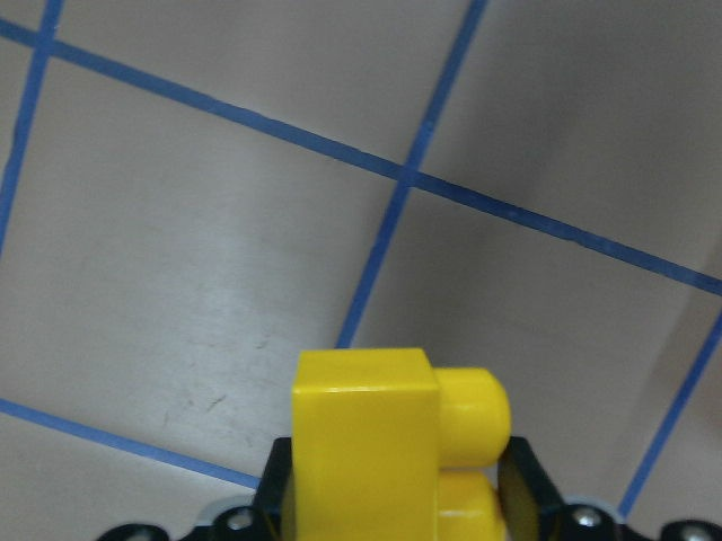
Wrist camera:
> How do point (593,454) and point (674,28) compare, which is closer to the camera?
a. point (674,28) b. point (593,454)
a
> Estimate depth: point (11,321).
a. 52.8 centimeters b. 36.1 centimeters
b
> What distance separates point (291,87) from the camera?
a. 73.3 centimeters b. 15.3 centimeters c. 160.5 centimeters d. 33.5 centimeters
d
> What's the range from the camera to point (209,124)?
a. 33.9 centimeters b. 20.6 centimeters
a
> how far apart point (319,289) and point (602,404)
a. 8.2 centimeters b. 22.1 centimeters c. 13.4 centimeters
b
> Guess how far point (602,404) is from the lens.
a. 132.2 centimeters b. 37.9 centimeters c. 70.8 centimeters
b
